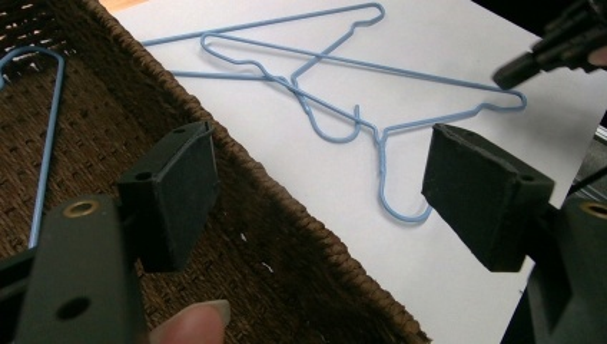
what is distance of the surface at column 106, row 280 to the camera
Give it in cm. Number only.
5.5
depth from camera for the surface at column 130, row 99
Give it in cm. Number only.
25.0
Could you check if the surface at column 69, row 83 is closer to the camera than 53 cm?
Yes
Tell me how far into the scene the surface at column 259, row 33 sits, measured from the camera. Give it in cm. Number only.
37.7
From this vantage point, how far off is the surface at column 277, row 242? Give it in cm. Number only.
16.5
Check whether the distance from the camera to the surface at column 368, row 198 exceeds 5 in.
Yes
